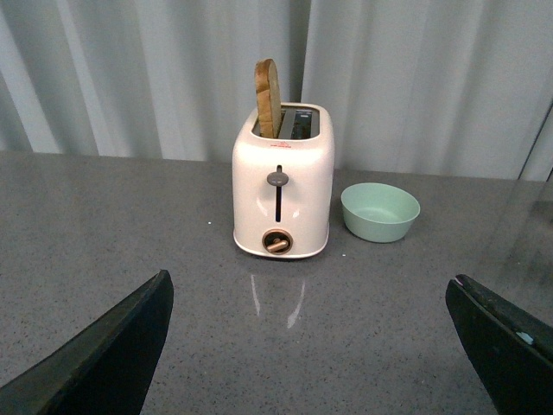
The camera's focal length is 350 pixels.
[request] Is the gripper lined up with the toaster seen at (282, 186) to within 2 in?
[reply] No.
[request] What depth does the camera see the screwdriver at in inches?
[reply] I don't see the screwdriver anywhere in the frame.
